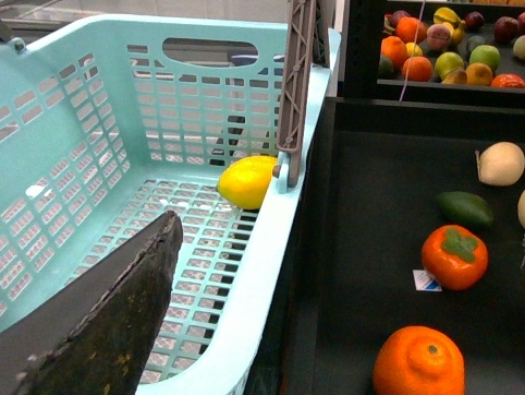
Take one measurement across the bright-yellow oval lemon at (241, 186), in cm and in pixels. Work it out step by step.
Actual size ≈ 5.8 cm
Opposite edges: (234, 205), (255, 155)
Apparent size = √((255 − 234)² + (205 − 155)²) = 54 px
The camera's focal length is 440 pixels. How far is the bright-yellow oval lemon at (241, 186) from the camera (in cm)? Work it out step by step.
Depth = focal length × actual size ÷ apparent size = 440 × 5.8 ÷ 54 = 47.3 cm
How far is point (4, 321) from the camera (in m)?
0.344
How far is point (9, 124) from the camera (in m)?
0.353
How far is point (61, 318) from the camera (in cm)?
6.6
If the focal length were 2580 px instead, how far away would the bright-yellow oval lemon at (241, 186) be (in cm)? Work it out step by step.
Depth = focal length × actual size ÷ apparent size = 2580 × 5.8 ÷ 54 = 277.1 cm
